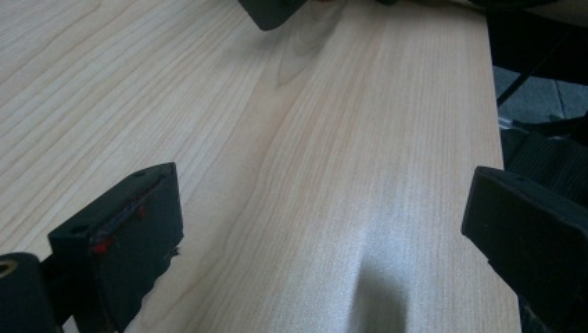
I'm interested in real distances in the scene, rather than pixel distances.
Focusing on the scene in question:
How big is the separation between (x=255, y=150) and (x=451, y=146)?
0.103 m

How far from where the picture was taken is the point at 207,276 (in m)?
0.105

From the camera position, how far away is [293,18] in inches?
8.32

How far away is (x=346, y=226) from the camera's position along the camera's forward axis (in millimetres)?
123

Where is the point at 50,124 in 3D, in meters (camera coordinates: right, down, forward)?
(-0.108, -0.019, 0.133)

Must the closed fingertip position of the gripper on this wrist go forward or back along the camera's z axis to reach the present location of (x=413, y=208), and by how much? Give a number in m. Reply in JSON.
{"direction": "forward", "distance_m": 0.020}

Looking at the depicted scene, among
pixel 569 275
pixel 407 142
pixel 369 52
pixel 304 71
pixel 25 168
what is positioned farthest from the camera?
pixel 369 52

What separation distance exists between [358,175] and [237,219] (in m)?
0.059

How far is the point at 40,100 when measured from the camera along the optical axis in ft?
0.459

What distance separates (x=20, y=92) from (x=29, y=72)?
0.014 metres

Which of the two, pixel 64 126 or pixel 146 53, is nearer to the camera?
pixel 64 126

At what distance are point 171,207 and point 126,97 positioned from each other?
97mm

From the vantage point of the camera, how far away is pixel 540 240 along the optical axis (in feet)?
0.224

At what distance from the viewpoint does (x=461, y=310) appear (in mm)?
109

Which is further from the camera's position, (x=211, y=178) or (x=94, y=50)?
(x=94, y=50)

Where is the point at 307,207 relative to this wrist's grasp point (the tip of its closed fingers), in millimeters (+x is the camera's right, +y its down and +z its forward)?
(-5, 11, 14)

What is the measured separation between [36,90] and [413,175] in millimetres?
185

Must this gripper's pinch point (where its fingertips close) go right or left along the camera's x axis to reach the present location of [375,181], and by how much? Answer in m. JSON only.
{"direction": "right", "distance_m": 0.027}

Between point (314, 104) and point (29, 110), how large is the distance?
135 millimetres

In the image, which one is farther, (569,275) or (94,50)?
(94,50)

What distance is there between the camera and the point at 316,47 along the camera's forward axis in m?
0.193

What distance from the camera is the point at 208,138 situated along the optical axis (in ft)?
0.461

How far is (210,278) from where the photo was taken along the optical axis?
0.344 feet

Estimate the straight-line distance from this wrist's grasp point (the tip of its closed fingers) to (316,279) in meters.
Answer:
0.035

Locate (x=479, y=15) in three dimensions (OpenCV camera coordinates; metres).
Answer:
(0.156, -0.126, 0.250)

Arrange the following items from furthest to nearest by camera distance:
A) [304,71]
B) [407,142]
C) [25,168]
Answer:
[304,71] > [407,142] > [25,168]

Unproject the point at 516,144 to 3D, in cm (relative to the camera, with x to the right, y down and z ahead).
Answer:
(17.1, -1.6, 22.7)
